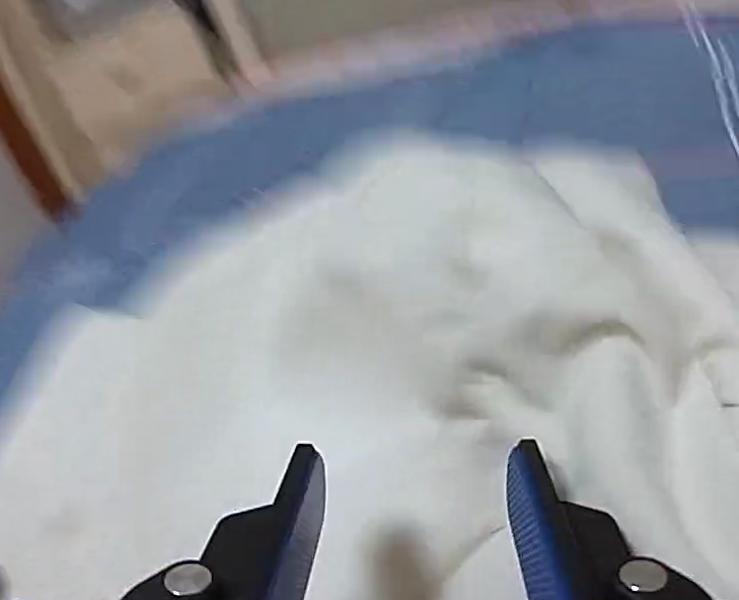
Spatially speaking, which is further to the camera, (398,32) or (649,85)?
(398,32)

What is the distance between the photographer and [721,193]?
0.377 metres

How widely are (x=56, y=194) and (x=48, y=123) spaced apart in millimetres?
1052

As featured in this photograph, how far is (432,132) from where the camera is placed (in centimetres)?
58.1

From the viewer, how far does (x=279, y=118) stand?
30.55 inches

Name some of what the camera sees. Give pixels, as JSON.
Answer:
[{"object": "bunched cream garment", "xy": [386, 331]}]

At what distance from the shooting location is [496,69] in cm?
65.5

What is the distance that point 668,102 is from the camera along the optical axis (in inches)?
19.44

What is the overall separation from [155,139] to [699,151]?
0.837 meters

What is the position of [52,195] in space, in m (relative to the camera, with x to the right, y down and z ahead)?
(-1.266, -0.413, 2.232)

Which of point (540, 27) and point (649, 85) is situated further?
point (540, 27)

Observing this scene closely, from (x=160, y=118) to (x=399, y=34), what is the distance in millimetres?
611

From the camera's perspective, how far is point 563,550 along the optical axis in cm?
8.6

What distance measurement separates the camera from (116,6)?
1154 millimetres

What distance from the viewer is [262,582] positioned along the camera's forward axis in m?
0.082

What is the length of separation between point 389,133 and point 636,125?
0.801 feet

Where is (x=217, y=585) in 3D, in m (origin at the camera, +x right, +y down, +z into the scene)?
(-0.022, 0.040, 0.079)

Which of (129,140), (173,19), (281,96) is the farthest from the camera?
(129,140)
